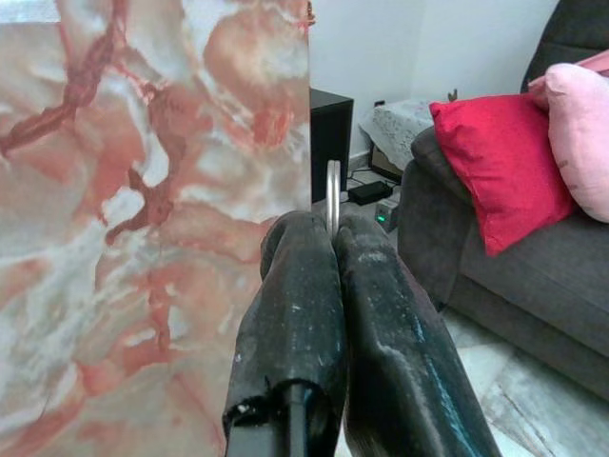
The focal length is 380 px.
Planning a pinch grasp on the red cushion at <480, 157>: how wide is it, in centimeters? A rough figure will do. 18 cm wide.
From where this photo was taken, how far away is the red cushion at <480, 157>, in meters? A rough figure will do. The depth is 0.75 m.
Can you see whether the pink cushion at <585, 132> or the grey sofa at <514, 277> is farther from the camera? Looks like the grey sofa.
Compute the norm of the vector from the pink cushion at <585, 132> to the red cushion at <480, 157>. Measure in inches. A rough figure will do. Roughly 7 in.
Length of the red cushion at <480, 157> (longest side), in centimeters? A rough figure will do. 29 cm, roughly.
